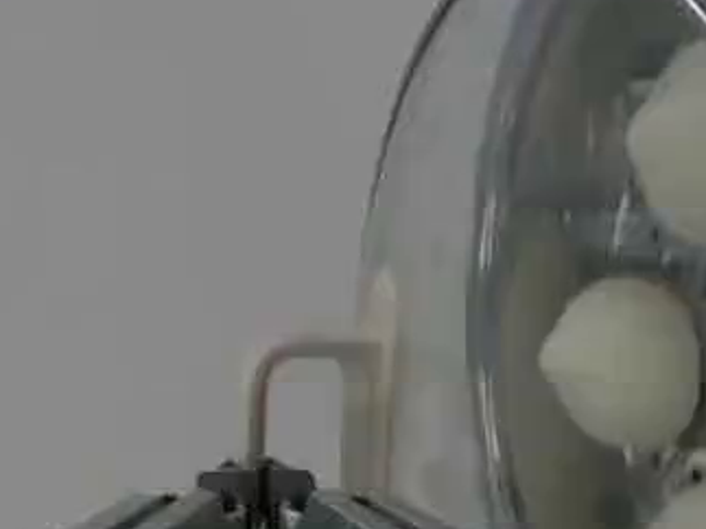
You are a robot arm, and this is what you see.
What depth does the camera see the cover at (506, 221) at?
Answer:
15.1 inches.
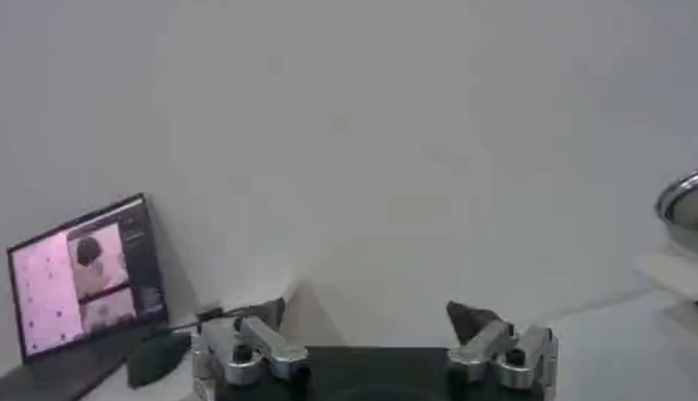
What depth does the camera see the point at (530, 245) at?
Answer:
27.0 inches.
